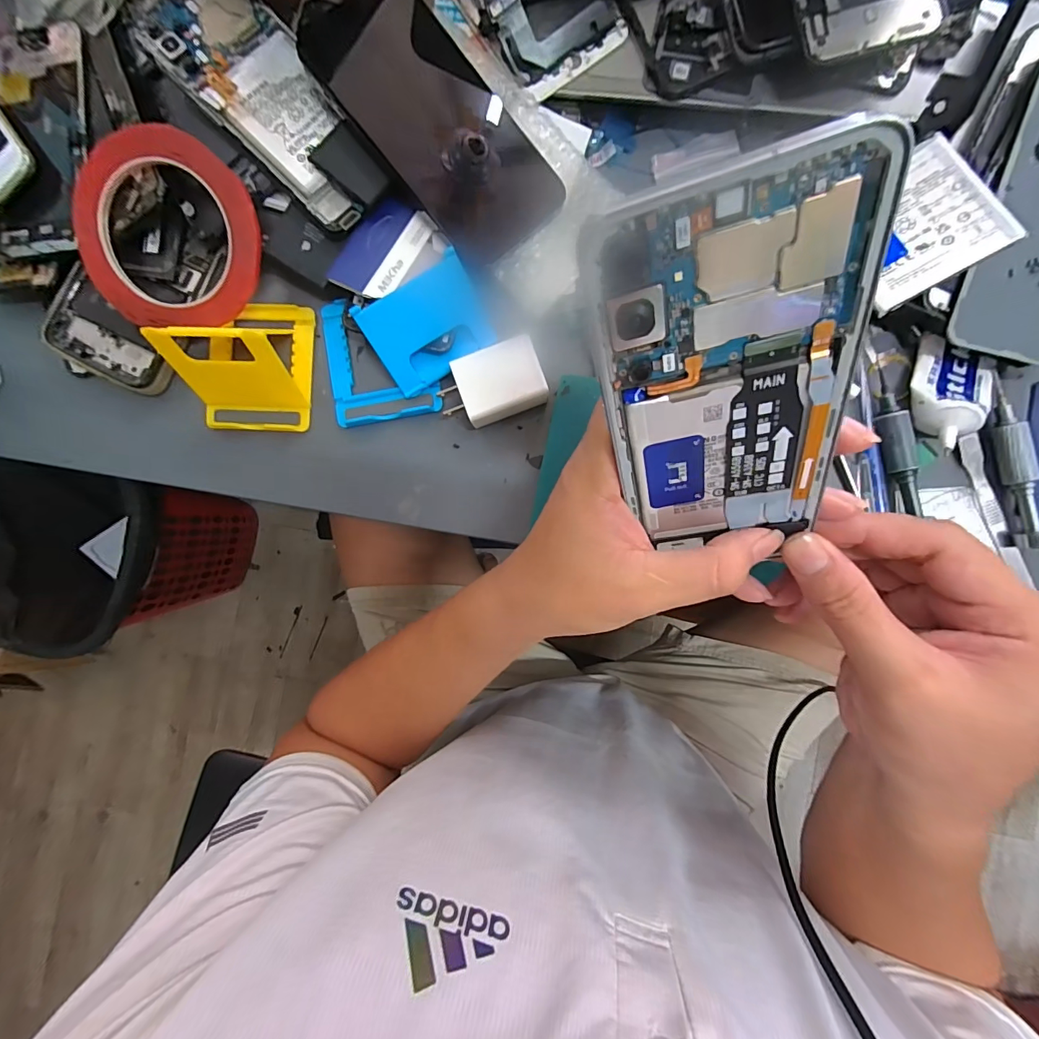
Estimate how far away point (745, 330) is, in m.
0.15
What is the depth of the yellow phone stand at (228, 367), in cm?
26.5
